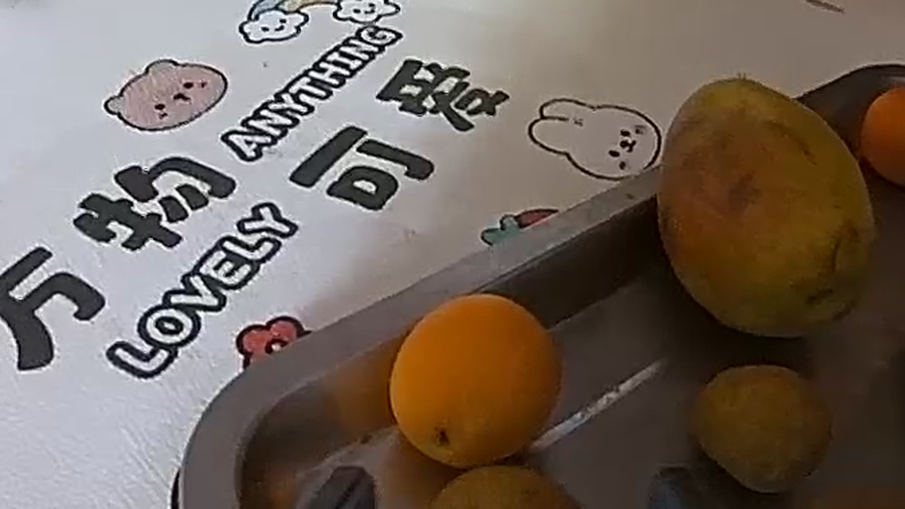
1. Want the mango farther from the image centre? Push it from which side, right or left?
left
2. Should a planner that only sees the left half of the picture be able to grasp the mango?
no
